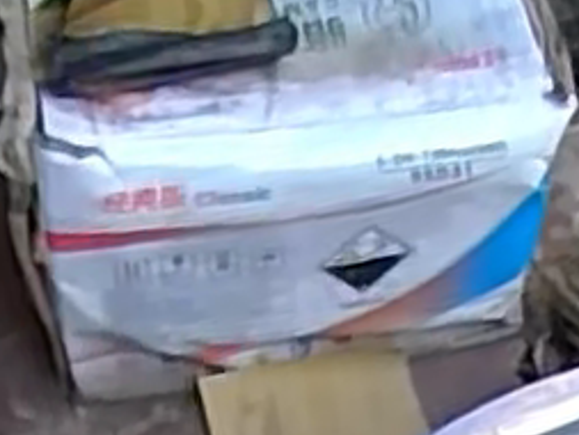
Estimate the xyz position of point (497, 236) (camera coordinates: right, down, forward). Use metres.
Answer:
(0.132, 0.012, 0.986)

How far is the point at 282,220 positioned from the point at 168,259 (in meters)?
0.072

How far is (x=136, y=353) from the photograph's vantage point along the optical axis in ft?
3.301

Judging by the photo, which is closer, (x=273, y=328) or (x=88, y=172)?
(x=88, y=172)

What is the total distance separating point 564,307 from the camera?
1047mm

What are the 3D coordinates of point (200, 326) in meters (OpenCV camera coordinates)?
(-0.056, 0.068, 0.991)

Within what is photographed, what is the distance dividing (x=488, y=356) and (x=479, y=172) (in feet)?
0.580

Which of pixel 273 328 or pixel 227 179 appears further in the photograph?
pixel 273 328

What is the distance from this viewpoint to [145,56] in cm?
89.6

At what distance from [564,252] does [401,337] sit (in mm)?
166

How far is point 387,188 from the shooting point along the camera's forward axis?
92.7cm

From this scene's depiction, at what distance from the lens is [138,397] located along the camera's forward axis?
103.5cm

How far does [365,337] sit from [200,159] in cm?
19.5

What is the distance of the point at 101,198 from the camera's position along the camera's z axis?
89.5 centimetres

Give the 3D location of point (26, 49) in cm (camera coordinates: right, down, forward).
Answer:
(-15.0, -9.6, 91.1)

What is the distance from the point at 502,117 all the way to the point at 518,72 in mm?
32

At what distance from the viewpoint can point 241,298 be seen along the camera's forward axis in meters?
0.976

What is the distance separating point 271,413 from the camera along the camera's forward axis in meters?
1.032

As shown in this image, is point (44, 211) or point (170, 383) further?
point (170, 383)

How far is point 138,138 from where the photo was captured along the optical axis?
35.47 inches

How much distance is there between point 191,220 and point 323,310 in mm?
128
